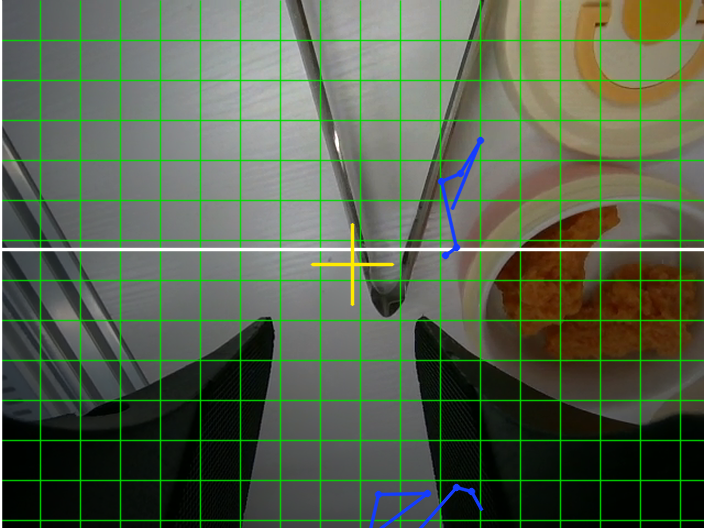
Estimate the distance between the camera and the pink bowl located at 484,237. 0.197 meters
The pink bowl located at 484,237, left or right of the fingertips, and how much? right: 0.065 meters
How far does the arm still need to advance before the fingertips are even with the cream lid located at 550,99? 0.098 meters
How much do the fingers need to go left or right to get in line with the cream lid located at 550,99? right: 0.092 meters
